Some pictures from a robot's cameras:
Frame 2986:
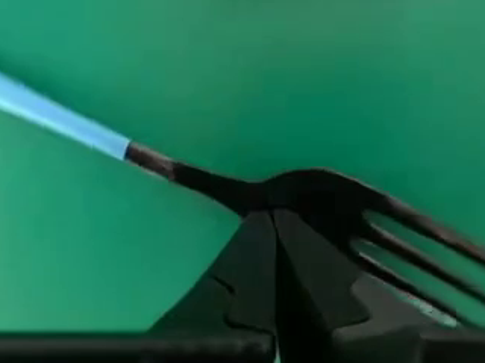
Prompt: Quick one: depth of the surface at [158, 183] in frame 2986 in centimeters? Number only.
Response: 10.9

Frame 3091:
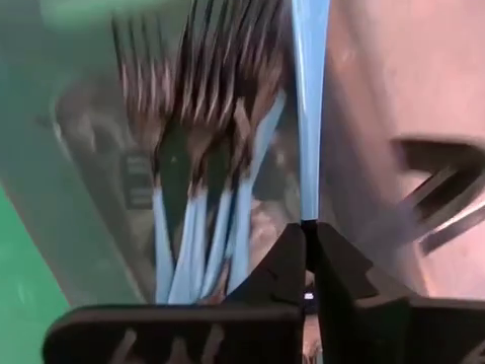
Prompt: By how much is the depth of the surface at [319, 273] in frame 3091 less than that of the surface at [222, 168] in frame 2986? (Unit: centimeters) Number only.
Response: 2.0

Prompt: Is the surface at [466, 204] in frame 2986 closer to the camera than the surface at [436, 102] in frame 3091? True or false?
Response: true

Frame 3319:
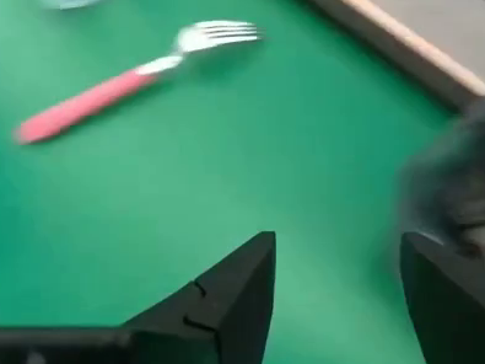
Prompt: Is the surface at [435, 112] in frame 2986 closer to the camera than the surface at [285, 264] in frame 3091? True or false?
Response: false

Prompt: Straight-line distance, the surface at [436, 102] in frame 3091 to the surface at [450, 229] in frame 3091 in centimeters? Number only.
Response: 9.3

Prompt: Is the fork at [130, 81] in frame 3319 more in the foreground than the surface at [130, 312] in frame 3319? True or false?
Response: false

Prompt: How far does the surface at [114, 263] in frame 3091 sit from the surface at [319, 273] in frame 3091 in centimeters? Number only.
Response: 14.8

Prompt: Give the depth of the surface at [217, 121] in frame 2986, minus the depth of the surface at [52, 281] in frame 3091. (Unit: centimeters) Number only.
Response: -9.1

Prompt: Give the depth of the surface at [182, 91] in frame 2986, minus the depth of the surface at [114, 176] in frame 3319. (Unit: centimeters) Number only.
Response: -18.9

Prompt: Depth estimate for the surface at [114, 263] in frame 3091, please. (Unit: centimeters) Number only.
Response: 19.7

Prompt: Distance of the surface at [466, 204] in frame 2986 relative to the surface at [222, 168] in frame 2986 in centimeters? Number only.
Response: 5.0

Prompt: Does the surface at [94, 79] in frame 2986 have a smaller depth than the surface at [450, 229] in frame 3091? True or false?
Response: true

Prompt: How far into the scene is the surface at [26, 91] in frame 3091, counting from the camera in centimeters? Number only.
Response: 18.0

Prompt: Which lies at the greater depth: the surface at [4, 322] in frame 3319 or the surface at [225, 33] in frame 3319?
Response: surface at [225, 33] in frame 3319

